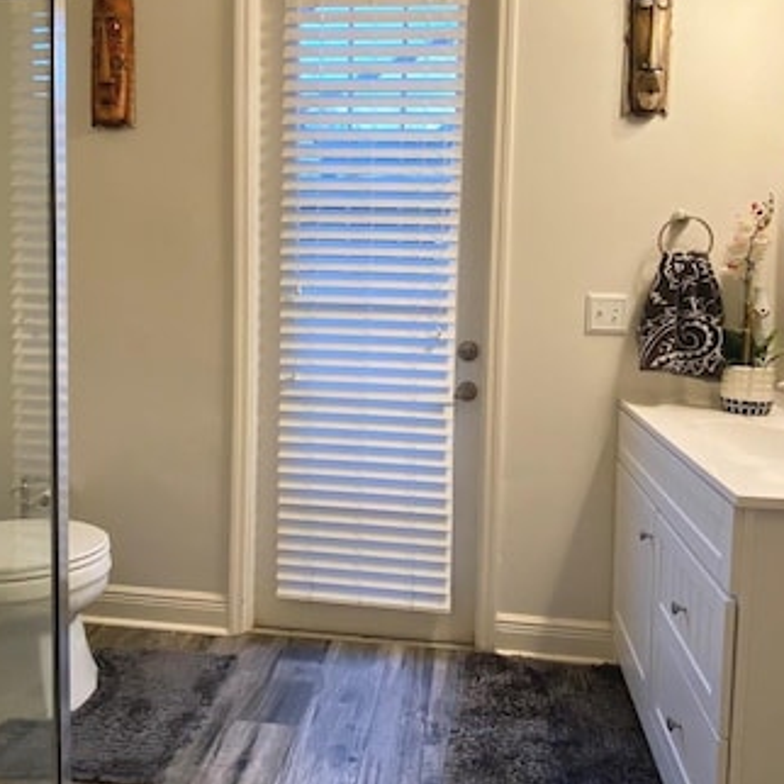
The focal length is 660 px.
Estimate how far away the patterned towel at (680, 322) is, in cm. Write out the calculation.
Opposite edges: (680, 250), (680, 376)
Actual size ≈ 35.5 cm
Size in pixels = 376 - 250 = 126 px
Distance = focal length × actual size / size in pixels = 660 × 35.5 / 126 = 186.0 cm
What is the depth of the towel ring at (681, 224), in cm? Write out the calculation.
Opposite edges: (655, 238), (714, 238)
Actual size ≈ 17.3 cm
Size in pixels = 714 - 655 = 59 px
Distance = focal length × actual size / size in pixels = 660 × 17.3 / 59 = 193.5 cm
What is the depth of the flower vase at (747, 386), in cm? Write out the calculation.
Opposite edges: (719, 389), (776, 389)
Actual size ≈ 15.8 cm
Size in pixels = 776 - 719 = 57 px
Distance = focal length × actual size / size in pixels = 660 × 15.8 / 57 = 182.9 cm
